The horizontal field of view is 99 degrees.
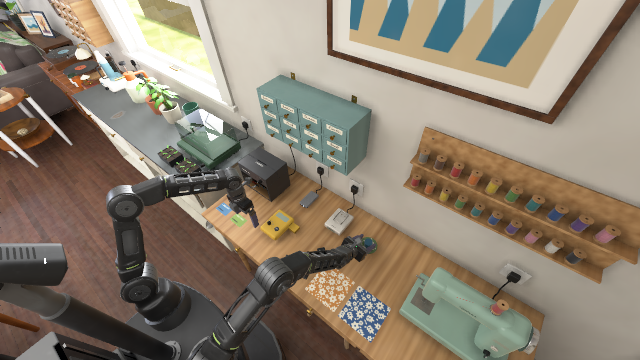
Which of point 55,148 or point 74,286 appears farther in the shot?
point 55,148

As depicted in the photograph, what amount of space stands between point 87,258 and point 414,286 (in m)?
2.486

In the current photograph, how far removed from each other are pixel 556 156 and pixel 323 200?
1.028 m

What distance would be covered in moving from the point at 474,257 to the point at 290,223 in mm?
852

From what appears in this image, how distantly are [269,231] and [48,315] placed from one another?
2.876 feet

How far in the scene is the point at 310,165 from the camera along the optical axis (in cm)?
156.8

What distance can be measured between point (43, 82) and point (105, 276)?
2590mm

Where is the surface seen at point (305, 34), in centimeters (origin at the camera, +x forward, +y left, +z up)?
(102.4, 5.4, 54.1)

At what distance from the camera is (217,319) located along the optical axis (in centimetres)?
103.4

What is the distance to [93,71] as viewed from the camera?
2755mm

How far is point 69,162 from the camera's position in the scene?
9.733 ft

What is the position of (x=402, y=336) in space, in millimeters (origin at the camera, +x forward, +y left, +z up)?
(1082, -324, -615)

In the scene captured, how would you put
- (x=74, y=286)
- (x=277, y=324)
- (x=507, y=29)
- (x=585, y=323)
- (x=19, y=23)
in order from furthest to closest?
(x=19, y=23)
(x=74, y=286)
(x=277, y=324)
(x=585, y=323)
(x=507, y=29)

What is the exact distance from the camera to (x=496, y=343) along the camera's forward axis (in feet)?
2.958

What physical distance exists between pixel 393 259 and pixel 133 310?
1.837m

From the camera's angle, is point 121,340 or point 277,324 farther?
point 277,324

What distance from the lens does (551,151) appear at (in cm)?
74.0

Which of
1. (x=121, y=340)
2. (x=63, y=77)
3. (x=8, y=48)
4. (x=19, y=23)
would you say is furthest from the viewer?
(x=19, y=23)

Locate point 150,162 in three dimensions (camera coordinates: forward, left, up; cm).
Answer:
(179.8, 110.7, 11.4)

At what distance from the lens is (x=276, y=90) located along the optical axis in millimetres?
1158

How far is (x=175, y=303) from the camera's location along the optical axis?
1.014 meters

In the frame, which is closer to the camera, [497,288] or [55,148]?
[497,288]

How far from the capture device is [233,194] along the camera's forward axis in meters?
1.063
